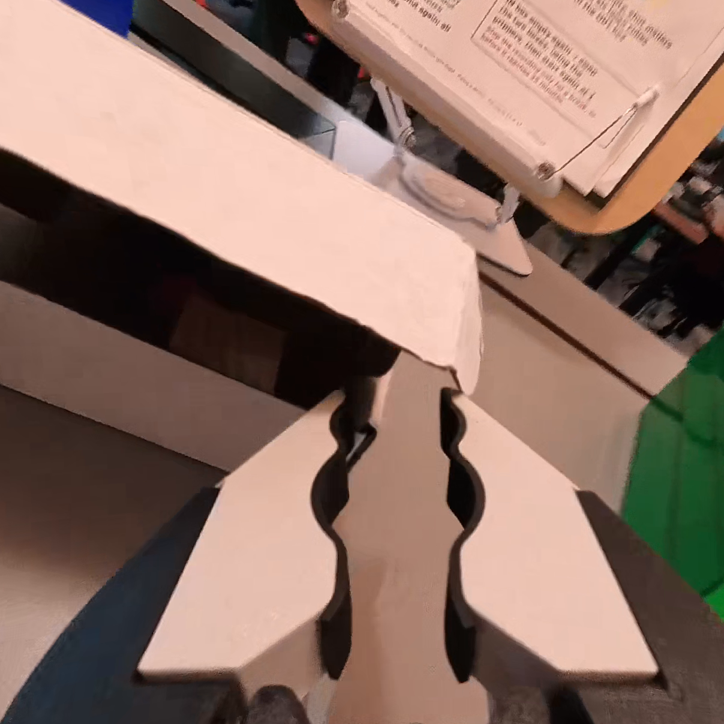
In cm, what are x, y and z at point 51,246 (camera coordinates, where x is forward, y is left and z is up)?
(16.5, 9.5, 3.3)

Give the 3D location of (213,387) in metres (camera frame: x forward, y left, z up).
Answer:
(0.164, 0.048, -0.011)

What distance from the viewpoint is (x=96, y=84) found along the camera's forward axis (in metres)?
0.12

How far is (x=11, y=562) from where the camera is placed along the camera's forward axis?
0.473ft

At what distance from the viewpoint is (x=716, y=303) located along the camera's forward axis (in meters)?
1.84

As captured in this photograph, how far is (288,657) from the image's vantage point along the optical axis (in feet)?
0.20

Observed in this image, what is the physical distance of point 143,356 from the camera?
161mm

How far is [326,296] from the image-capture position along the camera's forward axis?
0.377ft

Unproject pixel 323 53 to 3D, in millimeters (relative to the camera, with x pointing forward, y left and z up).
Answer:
(823, 51, 453)

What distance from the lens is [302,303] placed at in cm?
17.6

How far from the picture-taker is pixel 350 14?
1.293 ft

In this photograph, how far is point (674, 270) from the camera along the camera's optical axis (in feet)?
5.51
